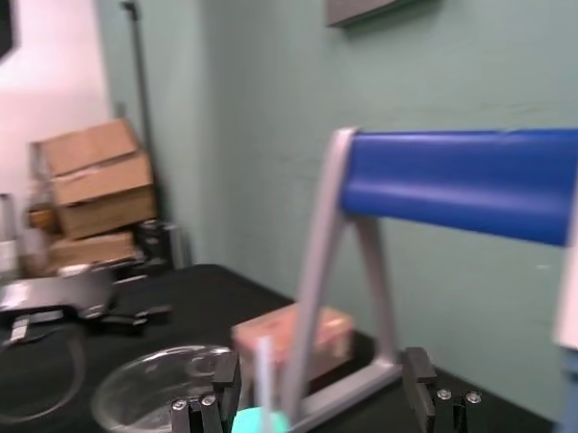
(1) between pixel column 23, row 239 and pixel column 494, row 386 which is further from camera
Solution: pixel column 23, row 239
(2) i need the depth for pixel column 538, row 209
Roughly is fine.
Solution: 23 centimetres
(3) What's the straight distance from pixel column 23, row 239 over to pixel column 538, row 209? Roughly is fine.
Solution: 258 centimetres
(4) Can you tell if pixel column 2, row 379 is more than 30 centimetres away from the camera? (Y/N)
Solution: Y
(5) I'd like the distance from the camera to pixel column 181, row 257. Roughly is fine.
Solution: 171 centimetres
